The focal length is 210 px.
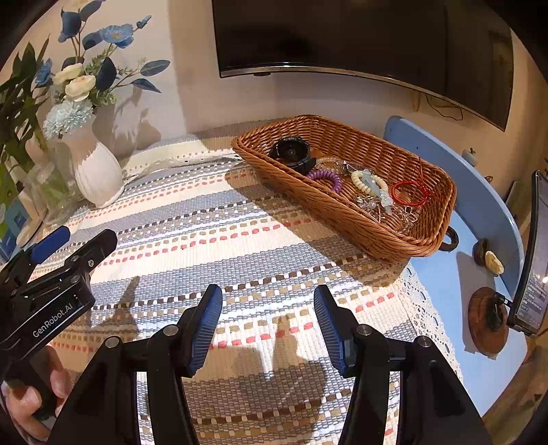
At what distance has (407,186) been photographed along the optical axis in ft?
0.86

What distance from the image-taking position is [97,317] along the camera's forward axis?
6.86 inches

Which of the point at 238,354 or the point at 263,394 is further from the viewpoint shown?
the point at 238,354

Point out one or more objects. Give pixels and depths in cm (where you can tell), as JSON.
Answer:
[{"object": "wicker basket", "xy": [343, 219]}, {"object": "purple coil band", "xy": [328, 176]}, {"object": "cream bead bracelet", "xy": [368, 181]}, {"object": "striped cloth", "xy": [206, 240], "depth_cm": 24.5}]

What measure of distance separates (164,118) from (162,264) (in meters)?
0.32

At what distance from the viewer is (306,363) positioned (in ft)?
0.49

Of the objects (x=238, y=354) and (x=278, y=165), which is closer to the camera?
(x=238, y=354)

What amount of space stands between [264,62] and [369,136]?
0.20 m

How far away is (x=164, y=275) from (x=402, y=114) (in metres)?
0.63

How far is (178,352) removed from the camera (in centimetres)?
6.5

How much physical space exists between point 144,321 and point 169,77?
0.41 m

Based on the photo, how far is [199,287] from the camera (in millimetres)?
203

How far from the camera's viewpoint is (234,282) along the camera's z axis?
0.676 ft

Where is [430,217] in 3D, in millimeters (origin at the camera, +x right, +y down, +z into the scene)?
(177, -19, 183)

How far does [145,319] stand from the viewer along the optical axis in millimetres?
179

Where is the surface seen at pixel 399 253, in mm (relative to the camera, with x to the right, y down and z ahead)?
(112, 17, 157)

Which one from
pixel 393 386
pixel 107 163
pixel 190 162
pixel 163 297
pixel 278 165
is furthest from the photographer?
pixel 190 162

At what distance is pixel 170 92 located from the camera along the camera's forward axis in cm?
31.2
